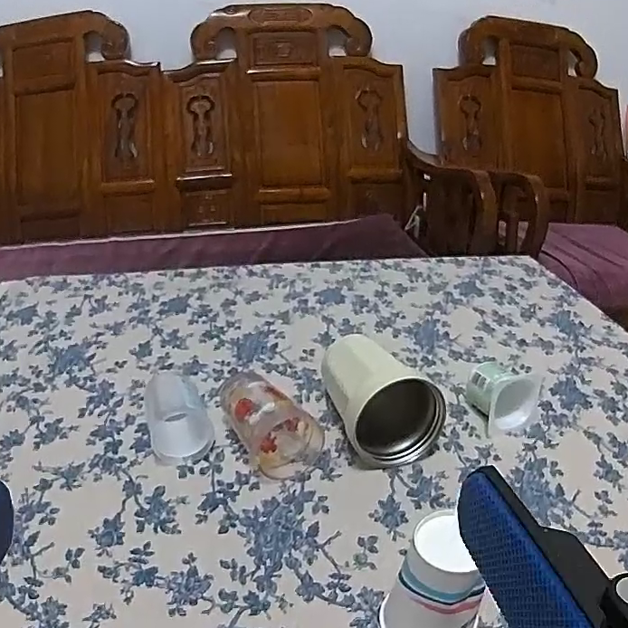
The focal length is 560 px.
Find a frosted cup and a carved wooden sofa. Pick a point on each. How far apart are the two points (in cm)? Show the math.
Frosted cup: at (177, 417), depth: about 49.7 cm
Carved wooden sofa: at (148, 157), depth: about 154.5 cm
Difference across the image: about 59.1 cm
Depth difference = 154.5 - 49.7 = 104.8 cm
Total distance = sqrt(difference across the image^2 + depth difference^2) = sqrt(59.1^2 + 104.8^2) = 120.3 cm
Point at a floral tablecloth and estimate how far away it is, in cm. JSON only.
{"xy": [148, 573], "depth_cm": 38.8}
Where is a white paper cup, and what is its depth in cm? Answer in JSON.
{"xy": [433, 586], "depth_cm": 28.3}
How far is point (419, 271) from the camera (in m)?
0.912
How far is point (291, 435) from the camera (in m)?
0.524
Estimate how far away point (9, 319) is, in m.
0.796
